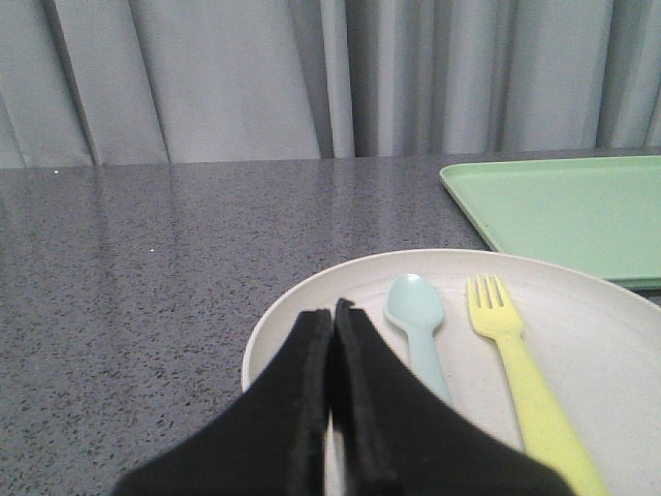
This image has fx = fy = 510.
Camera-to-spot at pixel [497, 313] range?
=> About 28.0 cm.
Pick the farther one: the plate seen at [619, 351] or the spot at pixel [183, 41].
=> The spot at pixel [183, 41].
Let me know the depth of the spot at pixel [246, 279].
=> About 34.7 cm.
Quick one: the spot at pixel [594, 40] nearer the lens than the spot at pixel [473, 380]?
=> No.
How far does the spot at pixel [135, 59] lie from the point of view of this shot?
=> About 59.5 cm.
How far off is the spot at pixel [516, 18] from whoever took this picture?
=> About 61.6 cm.
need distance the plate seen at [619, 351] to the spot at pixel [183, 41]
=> About 53.9 cm.
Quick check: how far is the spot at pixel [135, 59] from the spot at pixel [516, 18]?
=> About 45.6 cm.
